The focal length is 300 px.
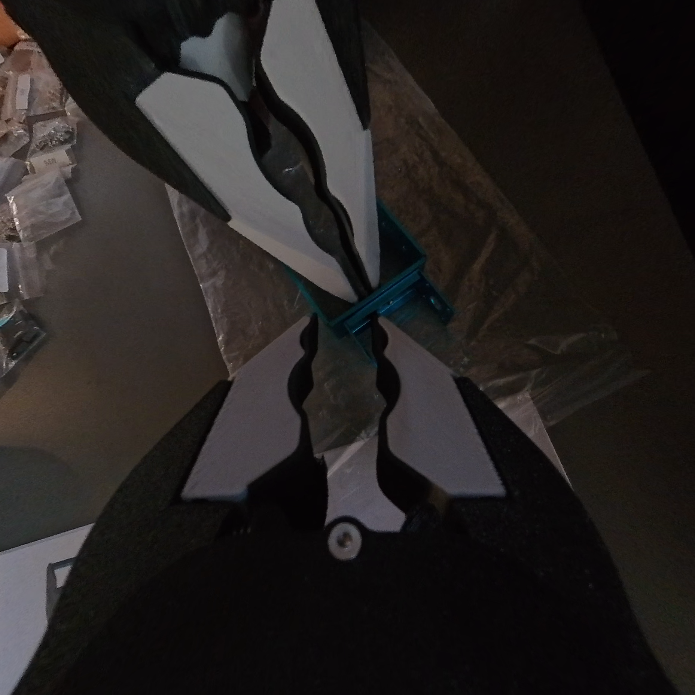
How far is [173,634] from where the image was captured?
42mm

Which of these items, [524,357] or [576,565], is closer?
[576,565]

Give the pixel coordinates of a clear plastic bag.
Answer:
[476, 227]

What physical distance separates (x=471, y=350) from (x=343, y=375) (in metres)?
0.06

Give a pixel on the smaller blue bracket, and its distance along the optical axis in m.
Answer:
(383, 303), 0.143 m

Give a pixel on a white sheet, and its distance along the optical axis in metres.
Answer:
[21,616], 0.151 metres

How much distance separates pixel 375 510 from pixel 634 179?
0.21 meters

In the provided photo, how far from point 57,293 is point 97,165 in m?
0.10

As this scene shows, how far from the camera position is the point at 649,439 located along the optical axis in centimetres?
12.6

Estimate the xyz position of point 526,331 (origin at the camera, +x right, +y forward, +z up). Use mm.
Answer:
(87, 145, 8)

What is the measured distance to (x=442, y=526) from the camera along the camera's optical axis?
0.06 metres

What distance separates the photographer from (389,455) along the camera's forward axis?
0.07m

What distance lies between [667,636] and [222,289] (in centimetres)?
24.7

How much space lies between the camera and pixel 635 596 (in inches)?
4.54

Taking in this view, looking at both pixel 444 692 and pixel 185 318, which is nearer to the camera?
pixel 444 692

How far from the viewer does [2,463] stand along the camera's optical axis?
0.17 m

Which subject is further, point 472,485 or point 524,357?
point 524,357

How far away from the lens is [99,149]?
0.22 metres

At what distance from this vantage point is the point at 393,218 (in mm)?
138

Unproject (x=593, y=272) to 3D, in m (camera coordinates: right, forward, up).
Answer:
(0.121, 0.146, 0.037)
